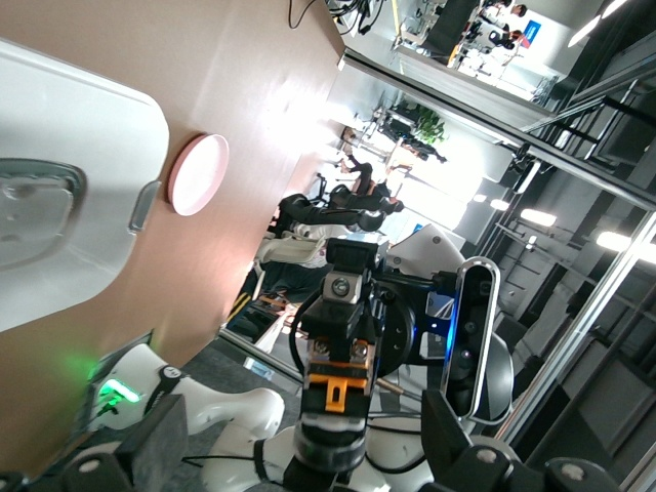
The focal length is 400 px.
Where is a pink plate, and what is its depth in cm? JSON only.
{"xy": [201, 163], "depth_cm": 84.3}
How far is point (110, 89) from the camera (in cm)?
34.3
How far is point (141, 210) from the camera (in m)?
0.457
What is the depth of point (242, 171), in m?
1.097
